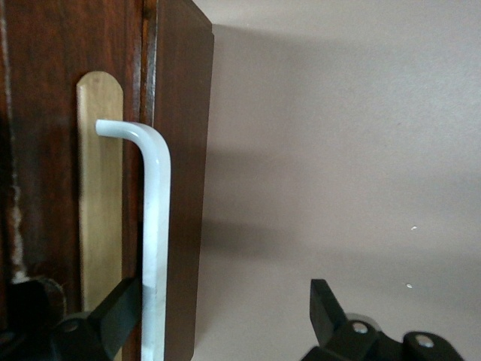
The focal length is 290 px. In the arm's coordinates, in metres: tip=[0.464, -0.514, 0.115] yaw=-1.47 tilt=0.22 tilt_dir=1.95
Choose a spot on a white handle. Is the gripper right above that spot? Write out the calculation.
White handle: pixel (152, 146)
Where the gripper would land: (259, 227)
Gap right in the image ~ -0.022 m
Gap up in the image ~ 0.085 m
Image right, in the arm's axes = (cos(yaw), sin(yaw)) = (cos(-1.47), sin(-1.47)) = (0.101, -0.995)
Image up, in the arm's axes = (-sin(yaw), cos(yaw)) = (0.995, 0.101)
Move = gap right * image right + gap up * image up = -0.022 * (0.101, -0.995) + 0.085 * (0.995, 0.101) = (0.082, 0.030) m
Goal = tip + move = (0.464, -0.514) + (0.082, 0.030) = (0.546, -0.484) m
Length of the move = sqrt(0.082**2 + 0.030**2) = 0.087 m
Lined up (within 0.02 m)? 0.087 >= 0.02, so no
